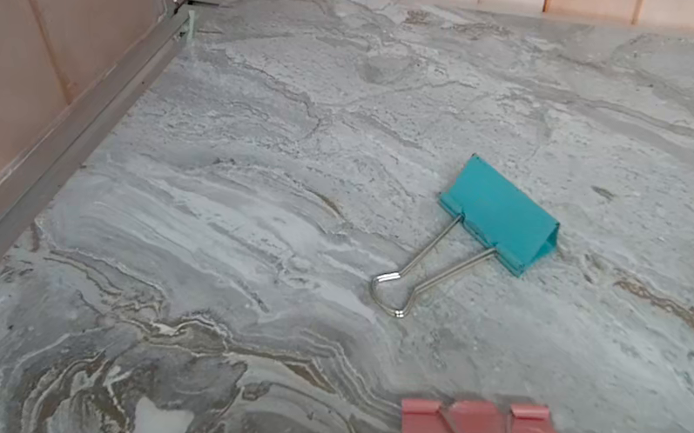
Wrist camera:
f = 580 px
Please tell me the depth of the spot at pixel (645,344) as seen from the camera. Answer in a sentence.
Along the camera's viewing axis, the spot at pixel (645,344) is 222 millimeters out.

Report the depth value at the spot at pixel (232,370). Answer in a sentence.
The distance between the lens and the spot at pixel (232,370) is 226 millimeters.

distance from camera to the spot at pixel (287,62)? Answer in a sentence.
The depth of the spot at pixel (287,62) is 355 millimeters.

